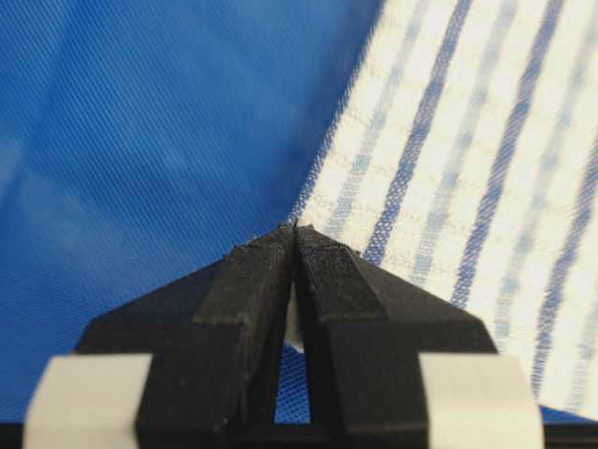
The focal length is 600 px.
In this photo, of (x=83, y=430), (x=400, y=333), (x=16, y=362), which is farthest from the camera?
(x=16, y=362)

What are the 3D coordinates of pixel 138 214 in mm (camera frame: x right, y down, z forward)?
(-45, -3, 169)

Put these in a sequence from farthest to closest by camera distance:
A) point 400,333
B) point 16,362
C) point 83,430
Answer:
point 16,362
point 400,333
point 83,430

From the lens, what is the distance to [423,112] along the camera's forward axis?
0.173 m

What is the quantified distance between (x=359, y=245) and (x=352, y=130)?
0.032 m

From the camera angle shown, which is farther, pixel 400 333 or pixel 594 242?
pixel 594 242

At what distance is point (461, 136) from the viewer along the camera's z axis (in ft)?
0.565

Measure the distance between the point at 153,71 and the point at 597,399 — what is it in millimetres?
154

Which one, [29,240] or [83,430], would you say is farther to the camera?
[29,240]

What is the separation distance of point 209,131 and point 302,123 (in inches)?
1.05

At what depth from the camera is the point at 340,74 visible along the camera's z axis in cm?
17.2

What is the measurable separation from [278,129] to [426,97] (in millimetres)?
44

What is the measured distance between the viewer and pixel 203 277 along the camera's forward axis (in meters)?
0.116

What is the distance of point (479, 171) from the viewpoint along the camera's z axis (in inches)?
6.73

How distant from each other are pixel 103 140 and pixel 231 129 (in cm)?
3.7

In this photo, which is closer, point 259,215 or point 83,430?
point 83,430

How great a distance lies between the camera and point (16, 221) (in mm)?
168

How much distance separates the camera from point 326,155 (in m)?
0.166

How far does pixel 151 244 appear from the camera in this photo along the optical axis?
0.168 m

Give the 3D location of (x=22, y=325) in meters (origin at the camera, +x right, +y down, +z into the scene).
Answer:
(-0.077, 0.028, 0.165)

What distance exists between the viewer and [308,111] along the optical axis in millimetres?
171

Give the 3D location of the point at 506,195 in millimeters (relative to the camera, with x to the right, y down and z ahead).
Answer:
(59, -8, 171)

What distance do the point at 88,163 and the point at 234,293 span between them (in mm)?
86
